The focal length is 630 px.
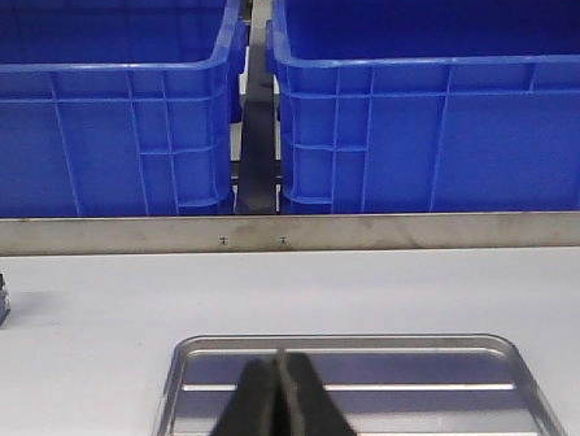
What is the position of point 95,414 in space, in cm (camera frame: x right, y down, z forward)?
(-12.0, 12.1, 38.8)

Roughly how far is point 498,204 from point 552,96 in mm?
106

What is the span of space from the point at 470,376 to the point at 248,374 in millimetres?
342

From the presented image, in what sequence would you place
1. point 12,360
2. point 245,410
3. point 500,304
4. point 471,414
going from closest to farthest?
point 245,410 < point 471,414 < point 12,360 < point 500,304

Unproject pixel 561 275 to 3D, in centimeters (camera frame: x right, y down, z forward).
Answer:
(22.7, 4.9, 54.2)

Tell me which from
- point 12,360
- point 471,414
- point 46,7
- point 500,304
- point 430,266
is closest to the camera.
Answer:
point 471,414

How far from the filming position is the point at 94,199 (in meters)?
0.580

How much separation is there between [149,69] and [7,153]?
0.156m

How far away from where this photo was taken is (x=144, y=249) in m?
0.593

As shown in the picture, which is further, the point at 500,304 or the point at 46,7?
the point at 46,7

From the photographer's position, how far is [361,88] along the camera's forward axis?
520 mm

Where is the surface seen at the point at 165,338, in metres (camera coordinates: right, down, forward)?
(-0.092, 0.088, 0.464)

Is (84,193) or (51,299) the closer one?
(51,299)

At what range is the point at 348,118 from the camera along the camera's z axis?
1.758ft

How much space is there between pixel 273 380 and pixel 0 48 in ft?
2.637

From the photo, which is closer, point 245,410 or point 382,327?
point 245,410

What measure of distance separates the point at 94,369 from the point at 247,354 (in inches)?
4.13

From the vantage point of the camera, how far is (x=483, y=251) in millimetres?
587

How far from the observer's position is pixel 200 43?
2.577ft

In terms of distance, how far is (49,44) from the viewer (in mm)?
786

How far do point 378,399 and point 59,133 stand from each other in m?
0.346

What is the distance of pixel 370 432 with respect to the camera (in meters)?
0.368

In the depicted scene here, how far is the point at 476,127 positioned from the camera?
21.37 inches
